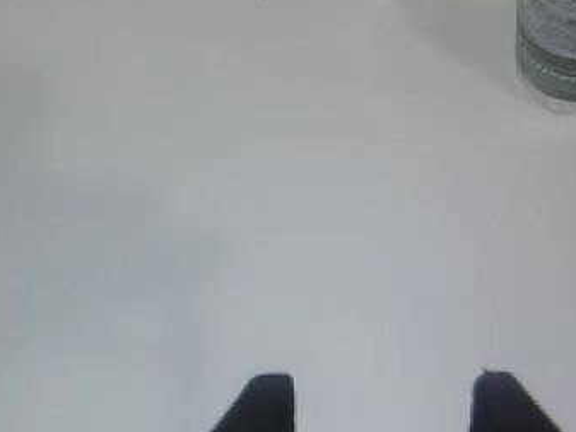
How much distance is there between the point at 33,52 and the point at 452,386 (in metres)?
0.309

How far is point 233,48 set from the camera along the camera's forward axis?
1.566 ft

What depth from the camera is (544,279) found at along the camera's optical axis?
40.6 cm

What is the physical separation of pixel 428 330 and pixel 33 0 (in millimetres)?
306

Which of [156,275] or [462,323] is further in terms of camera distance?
[156,275]

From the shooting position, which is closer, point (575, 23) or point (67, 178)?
point (575, 23)

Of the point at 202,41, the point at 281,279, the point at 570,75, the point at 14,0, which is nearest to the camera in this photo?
the point at 570,75

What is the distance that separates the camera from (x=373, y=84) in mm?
451

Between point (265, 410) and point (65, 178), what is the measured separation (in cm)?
40.5

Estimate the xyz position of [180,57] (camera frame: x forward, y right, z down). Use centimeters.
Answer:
(48.5, -6.1, -9.0)

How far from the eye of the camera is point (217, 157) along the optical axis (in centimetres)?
46.6

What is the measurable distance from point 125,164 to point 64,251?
0.058 metres

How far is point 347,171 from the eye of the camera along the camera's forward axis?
444 mm

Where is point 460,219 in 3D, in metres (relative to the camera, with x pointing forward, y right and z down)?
(0.423, 0.088, 0.002)

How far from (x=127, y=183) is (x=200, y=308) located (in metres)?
0.084

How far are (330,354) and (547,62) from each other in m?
0.178

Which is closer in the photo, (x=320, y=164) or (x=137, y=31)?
(x=320, y=164)

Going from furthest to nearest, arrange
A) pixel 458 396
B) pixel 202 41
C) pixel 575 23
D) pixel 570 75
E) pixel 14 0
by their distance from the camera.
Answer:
pixel 14 0 > pixel 202 41 > pixel 458 396 > pixel 570 75 > pixel 575 23

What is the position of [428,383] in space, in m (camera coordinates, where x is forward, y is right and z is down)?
(0.410, 0.069, 0.083)

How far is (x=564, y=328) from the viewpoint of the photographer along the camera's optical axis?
398 mm

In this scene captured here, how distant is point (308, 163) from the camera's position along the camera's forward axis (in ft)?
1.480

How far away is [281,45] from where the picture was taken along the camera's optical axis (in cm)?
47.0

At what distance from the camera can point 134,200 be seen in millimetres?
474
